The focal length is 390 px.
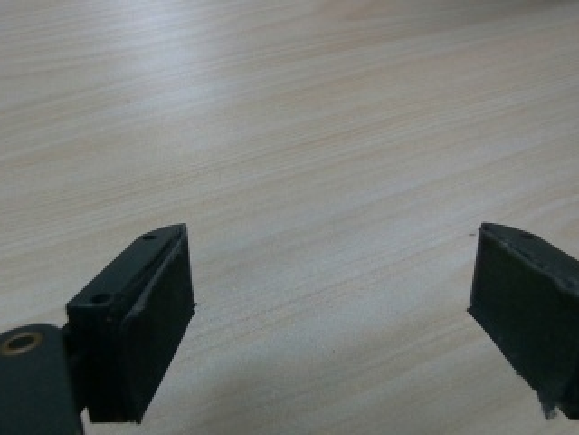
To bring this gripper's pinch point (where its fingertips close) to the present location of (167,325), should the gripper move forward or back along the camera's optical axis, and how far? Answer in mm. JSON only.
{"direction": "back", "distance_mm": 32}

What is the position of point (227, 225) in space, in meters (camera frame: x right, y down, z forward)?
(-0.024, 0.003, 0.154)

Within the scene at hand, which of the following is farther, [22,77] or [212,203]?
[22,77]

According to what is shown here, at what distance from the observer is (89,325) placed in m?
0.06

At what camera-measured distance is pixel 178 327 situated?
0.09 metres

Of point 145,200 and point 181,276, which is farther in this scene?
point 145,200

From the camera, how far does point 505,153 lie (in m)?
0.18

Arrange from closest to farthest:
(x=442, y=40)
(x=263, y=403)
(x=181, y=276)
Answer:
(x=181, y=276)
(x=263, y=403)
(x=442, y=40)

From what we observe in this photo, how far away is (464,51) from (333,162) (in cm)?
11.8

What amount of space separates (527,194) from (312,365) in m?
0.12

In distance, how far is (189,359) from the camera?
125mm

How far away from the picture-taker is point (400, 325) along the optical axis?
131mm

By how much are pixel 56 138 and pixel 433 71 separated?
0.626 feet

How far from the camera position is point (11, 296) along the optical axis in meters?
0.14

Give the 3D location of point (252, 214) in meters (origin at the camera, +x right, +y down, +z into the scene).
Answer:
(-0.015, -0.001, 0.157)

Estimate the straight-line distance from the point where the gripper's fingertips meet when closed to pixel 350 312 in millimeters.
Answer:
33

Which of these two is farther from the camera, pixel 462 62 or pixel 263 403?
pixel 462 62

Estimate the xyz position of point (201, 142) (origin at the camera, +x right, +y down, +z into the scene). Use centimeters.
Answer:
(-4.0, -3.4, 17.9)

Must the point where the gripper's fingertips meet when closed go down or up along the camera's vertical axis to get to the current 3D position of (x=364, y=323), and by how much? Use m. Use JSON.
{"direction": "down", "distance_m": 0.028}

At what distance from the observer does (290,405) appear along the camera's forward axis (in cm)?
11.7

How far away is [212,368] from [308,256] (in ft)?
0.17

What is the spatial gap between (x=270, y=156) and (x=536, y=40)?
183 millimetres

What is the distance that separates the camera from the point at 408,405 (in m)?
0.12

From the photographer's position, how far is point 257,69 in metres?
0.21

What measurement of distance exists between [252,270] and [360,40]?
0.16 metres

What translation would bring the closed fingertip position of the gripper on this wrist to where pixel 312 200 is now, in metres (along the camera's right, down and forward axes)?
(-0.004, -0.015, 0.048)

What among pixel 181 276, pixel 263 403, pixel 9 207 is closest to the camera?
pixel 181 276
